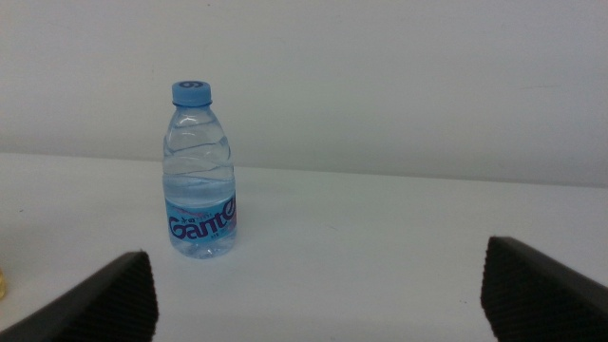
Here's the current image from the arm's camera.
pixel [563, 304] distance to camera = 3.4 inches
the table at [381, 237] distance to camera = 18.8 inches
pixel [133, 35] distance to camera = 23.0 inches
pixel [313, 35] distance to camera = 22.6 inches
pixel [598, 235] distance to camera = 19.5 inches
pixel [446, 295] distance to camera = 15.6 inches
